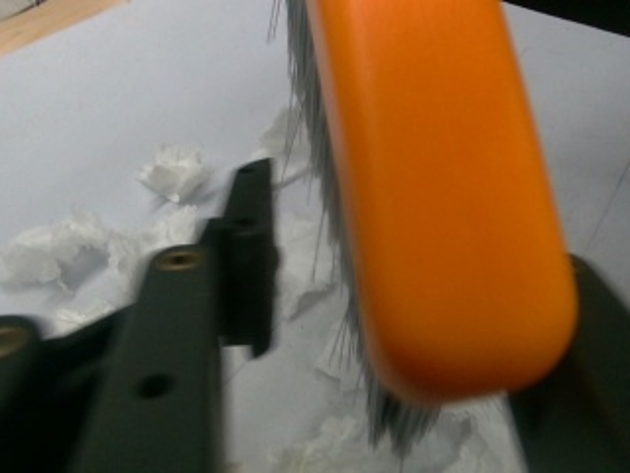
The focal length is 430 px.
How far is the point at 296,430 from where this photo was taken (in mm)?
155

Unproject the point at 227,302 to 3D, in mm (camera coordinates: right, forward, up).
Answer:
(-18, 89, -14)

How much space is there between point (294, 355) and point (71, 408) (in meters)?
0.109

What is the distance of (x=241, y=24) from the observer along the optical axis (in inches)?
13.40

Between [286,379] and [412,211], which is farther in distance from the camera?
[286,379]

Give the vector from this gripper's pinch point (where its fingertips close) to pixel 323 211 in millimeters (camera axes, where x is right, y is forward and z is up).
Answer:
(-1, 111, 8)

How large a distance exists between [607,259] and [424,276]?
184 mm

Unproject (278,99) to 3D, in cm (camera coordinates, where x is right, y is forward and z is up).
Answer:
(-2.4, 27.9, 8.9)

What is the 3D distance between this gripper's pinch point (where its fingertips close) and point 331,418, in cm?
8.5

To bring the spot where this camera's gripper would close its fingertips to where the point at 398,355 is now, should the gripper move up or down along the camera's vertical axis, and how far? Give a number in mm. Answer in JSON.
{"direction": "down", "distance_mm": 22}

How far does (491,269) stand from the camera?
0.204ft

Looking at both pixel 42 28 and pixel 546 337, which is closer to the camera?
pixel 546 337

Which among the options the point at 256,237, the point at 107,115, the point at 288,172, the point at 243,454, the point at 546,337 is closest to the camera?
the point at 546,337

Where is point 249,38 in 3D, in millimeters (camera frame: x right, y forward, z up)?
(-50, 326, 151)

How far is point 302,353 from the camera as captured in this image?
17.4cm

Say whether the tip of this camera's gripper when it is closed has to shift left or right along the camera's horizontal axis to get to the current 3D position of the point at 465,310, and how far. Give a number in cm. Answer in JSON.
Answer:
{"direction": "right", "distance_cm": 1.6}

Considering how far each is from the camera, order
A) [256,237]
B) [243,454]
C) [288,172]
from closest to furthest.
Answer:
[256,237] < [243,454] < [288,172]

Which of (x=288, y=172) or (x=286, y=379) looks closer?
(x=286, y=379)

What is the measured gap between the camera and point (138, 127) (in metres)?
0.261

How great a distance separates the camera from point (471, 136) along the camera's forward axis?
6.6 cm

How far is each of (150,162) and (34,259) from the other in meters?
0.080

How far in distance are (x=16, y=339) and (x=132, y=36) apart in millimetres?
324

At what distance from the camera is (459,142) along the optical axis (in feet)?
0.215

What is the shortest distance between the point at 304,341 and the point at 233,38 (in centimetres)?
25.2

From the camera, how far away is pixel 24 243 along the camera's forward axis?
0.608 feet

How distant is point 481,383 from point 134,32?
36.2 centimetres

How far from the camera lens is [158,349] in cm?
6.4
